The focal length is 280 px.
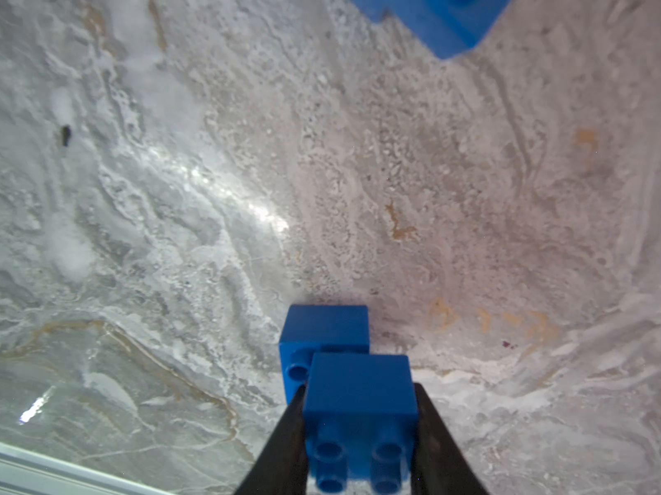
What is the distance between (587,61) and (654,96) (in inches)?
0.97

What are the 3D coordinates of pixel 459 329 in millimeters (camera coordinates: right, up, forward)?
(56, -33, 115)

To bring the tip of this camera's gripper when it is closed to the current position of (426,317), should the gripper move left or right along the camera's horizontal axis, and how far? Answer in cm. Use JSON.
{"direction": "right", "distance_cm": 3.1}

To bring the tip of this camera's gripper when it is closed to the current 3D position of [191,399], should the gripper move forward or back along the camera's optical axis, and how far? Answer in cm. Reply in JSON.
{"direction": "forward", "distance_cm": 4.8}

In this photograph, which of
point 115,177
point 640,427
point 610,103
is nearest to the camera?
point 610,103

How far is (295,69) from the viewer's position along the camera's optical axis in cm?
7.9

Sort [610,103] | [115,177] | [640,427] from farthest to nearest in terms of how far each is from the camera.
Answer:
1. [640,427]
2. [115,177]
3. [610,103]

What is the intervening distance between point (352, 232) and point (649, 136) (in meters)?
0.098

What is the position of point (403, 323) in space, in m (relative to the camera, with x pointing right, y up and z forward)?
(0.031, -0.030, 0.115)

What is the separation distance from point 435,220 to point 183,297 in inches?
3.97

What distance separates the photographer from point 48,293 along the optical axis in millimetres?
120

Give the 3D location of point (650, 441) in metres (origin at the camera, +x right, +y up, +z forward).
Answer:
(0.177, -0.101, 0.139)

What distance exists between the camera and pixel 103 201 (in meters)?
0.101

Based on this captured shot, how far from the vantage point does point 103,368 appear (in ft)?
0.450

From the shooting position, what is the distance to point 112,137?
0.091 metres

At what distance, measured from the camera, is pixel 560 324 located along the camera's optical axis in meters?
0.110

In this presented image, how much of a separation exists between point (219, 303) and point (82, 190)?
56mm

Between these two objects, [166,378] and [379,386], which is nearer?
[379,386]

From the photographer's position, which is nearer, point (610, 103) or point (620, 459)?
point (610, 103)

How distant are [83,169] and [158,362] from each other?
81 millimetres

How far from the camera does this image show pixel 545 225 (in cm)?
9.2

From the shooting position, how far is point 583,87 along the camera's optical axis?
0.073 m

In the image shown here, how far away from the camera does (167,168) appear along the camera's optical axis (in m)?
0.094

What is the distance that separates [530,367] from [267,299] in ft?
0.400

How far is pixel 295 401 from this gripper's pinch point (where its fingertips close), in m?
0.022

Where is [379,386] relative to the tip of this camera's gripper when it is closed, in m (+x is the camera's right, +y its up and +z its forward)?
(0.005, 0.012, -0.016)

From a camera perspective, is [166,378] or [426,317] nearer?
[426,317]
